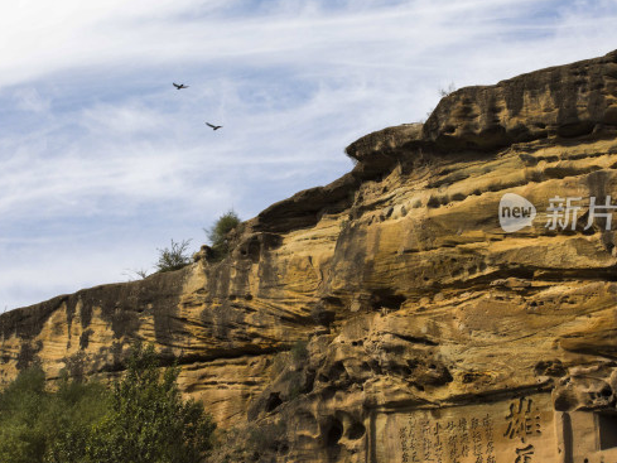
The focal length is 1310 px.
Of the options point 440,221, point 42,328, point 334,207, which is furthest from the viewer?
point 42,328

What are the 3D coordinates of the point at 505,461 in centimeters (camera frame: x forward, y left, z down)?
(2525, -378, 441)

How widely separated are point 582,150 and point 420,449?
682 cm

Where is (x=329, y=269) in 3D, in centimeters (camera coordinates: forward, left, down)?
(2943, -48, 85)

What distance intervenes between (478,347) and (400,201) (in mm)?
4079

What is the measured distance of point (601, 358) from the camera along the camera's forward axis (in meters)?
24.5

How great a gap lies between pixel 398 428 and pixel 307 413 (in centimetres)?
228

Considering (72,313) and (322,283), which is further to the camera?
(72,313)

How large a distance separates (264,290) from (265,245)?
114 centimetres

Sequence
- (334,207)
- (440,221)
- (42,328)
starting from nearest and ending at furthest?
(440,221) < (334,207) < (42,328)

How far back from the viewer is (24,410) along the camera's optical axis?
31862 millimetres

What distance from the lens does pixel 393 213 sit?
28.3 meters

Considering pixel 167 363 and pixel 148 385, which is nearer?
pixel 148 385

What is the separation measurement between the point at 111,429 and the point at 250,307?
6.31 metres

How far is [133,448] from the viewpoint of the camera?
2681cm

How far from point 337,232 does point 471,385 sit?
22.2ft

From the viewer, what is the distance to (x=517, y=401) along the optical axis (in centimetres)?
2546

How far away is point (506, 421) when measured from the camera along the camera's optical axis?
25.5 metres

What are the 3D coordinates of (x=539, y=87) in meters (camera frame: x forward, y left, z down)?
(26.52, -4.67, -2.91)

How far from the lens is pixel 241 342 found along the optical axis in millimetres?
33230

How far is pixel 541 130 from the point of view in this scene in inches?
1042

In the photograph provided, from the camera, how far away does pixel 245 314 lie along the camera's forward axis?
32.8 metres
